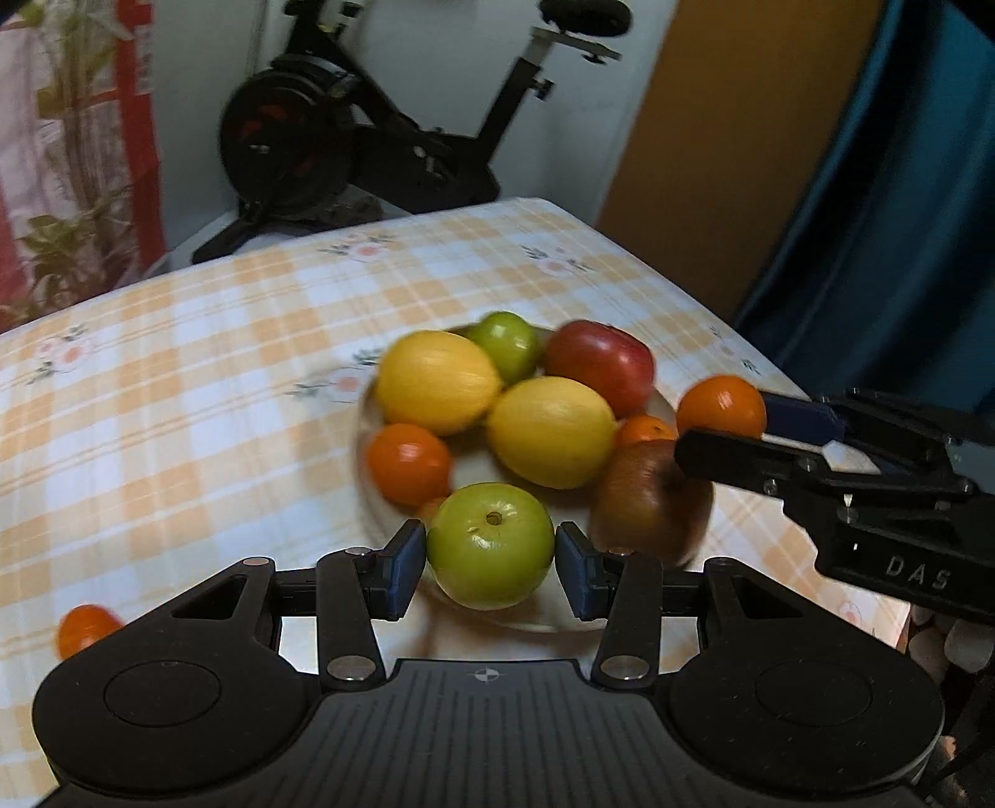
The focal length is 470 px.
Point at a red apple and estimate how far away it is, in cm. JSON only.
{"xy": [601, 364], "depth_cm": 24.4}
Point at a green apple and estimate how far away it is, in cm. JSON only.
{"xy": [492, 547], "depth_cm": 14.2}
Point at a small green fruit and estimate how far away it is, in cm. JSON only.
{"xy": [507, 339], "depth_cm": 26.0}
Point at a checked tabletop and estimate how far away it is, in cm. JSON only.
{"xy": [187, 373], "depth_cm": 25.6}
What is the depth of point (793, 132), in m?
0.516
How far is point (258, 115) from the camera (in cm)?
95.6
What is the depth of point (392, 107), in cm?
92.4
